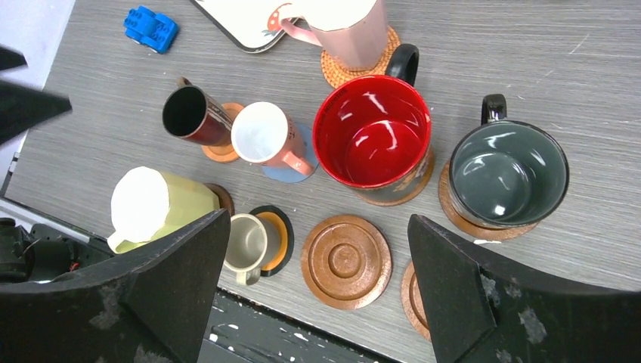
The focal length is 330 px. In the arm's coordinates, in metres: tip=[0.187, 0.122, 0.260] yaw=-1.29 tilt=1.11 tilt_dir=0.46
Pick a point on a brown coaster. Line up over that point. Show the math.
Brown coaster: pixel (346, 261)
Where the gripper would land: (390, 238)
Offset right in the picture ~ -0.050 m
Offset up in the picture ~ -0.027 m
Picture right, in the arm's axes = (cos(yaw), sin(yaw)) = (cos(-1.29), sin(-1.29)) = (0.277, -0.961)
Picture up, in the arm's axes = (-sin(yaw), cos(yaw)) = (0.961, 0.277)
Move = offset right * picture right + offset up * picture up = -0.050 * (0.277, -0.961) + (-0.027) * (0.961, 0.277) = (-0.040, 0.041) m
Goal = tip + move = (0.187, 0.122) + (-0.040, 0.041) = (0.147, 0.163) m
Length of the move = sqrt((-0.040)**2 + 0.041**2) = 0.057 m
Lined up before the move (within 0.02 m)? 0.057 >= 0.02, so no
